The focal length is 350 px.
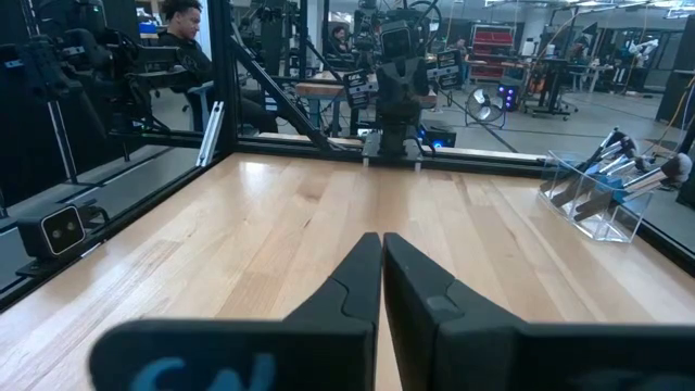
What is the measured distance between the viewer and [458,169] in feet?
2.432

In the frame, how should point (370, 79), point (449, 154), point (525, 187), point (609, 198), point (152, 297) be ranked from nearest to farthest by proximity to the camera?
point (152, 297) < point (609, 198) < point (370, 79) < point (525, 187) < point (449, 154)

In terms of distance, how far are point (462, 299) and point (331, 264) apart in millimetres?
346

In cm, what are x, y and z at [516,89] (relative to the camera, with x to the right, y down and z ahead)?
(195.9, -122.5, 411.4)

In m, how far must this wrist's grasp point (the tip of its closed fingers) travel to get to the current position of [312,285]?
0.276

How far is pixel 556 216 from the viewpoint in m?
0.561

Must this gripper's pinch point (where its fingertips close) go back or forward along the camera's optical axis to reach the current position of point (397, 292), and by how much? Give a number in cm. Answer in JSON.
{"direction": "back", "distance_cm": 2.7}

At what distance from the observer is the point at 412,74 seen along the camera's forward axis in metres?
0.534

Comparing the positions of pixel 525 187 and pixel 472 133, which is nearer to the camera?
pixel 525 187

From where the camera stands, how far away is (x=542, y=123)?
155.90 inches

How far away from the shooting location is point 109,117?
2.599 ft

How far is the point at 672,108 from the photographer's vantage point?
3507mm

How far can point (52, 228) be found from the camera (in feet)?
1.177

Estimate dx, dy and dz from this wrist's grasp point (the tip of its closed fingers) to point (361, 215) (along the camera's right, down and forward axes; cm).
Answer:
(0.8, 1.3, 41.6)

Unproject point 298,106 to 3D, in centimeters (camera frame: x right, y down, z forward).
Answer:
(-10.8, -18.8, 76.0)

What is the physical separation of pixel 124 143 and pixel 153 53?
0.221m

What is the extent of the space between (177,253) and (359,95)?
35.8 centimetres

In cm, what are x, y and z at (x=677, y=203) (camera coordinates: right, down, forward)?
(259.9, 7.3, 277.7)

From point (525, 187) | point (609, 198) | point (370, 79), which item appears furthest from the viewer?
point (525, 187)

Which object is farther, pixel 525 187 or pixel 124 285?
pixel 525 187

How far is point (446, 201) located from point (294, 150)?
1.134 ft

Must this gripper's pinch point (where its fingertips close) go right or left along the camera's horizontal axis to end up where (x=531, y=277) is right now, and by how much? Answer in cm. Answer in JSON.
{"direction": "right", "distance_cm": 20.0}

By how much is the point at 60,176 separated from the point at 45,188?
123mm

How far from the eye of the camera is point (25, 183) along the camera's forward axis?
7.308 feet

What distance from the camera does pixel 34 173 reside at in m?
2.269

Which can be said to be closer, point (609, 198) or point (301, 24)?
point (609, 198)

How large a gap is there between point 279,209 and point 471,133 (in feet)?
11.501
